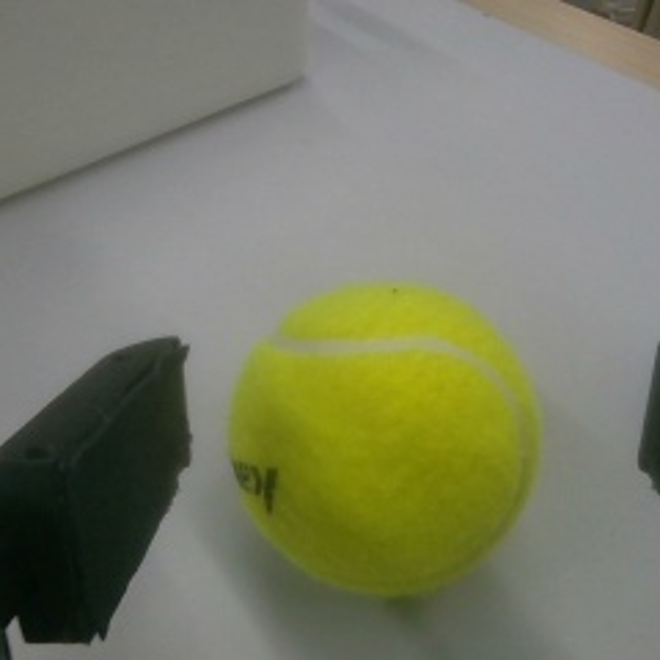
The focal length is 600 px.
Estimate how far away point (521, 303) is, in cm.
20.5
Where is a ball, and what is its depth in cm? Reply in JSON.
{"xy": [391, 438], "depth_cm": 10.3}
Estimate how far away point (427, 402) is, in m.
0.10
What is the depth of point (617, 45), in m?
0.38
